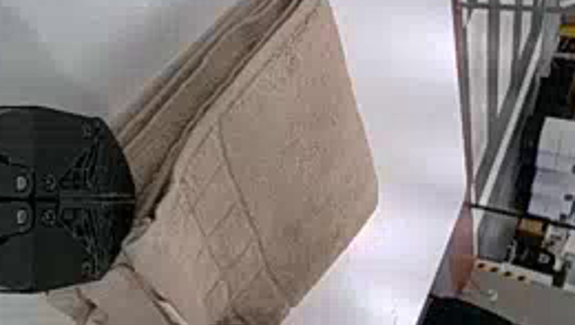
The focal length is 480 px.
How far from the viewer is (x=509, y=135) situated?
645.1 centimetres

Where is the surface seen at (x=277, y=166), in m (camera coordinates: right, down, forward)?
(-0.005, 0.003, 0.263)

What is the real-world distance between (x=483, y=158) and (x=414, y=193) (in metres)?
5.01

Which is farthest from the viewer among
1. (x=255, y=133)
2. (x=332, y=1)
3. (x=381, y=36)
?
(x=381, y=36)

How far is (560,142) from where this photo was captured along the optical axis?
746.1cm

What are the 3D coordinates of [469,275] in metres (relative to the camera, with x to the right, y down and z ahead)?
(2.420, 1.498, 6.210)

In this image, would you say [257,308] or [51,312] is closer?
[51,312]

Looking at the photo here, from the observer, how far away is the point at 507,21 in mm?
4744

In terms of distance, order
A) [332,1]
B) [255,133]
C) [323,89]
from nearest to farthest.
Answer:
[255,133]
[323,89]
[332,1]

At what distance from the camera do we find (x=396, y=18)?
45.5cm

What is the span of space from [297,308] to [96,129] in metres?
0.29

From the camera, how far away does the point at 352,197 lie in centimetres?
33.8

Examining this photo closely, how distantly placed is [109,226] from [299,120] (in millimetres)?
126

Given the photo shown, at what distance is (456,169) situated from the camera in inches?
31.72

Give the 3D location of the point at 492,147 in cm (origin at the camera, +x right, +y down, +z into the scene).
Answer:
(235.6, -17.4, 550.0)

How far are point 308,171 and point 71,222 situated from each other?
6.22 inches

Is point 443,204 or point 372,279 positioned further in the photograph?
point 443,204

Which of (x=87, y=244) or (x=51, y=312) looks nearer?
(x=87, y=244)

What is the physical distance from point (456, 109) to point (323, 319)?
0.40 metres

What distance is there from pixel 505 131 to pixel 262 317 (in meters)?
6.38

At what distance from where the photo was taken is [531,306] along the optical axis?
577.9 cm

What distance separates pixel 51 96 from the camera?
0.19 meters

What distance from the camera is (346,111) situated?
29.8cm
